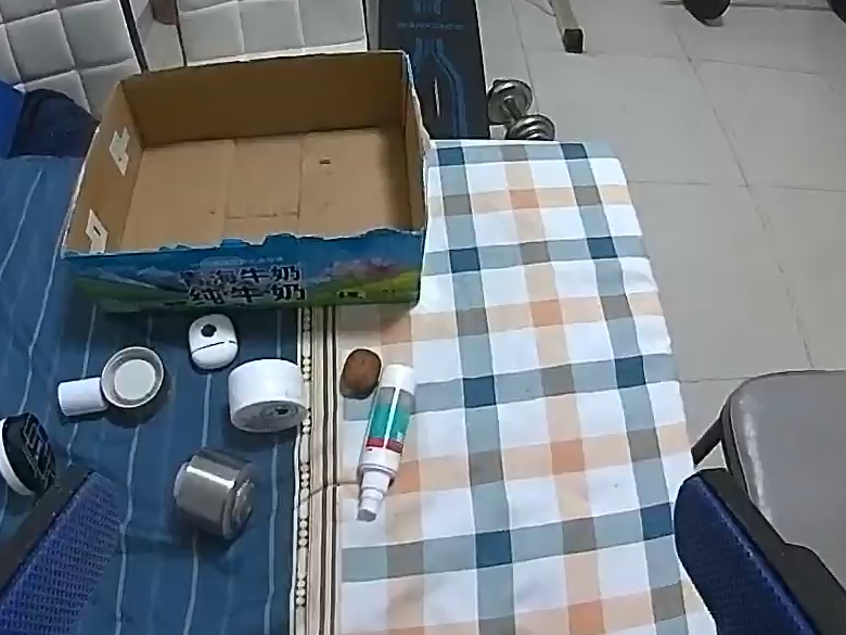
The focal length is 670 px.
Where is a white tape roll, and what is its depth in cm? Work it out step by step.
Location: (267, 393)
Edge pixels: (227, 398), (306, 395)
Size in the image = √((306 - 227)² + (398 - 395)²) = 79 px
True size ≈ 7.0 cm
Distance from the camera = focal length × true size / size in the image = 670 × 7.0 / 79 = 59.4 cm
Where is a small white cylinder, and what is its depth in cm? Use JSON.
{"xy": [84, 395], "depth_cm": 58.5}
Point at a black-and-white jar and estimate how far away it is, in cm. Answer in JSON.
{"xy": [22, 455], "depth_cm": 51.0}
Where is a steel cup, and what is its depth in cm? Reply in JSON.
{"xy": [214, 492], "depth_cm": 50.3}
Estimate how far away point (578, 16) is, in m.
2.211
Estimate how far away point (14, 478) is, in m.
0.508
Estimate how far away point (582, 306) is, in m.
0.657
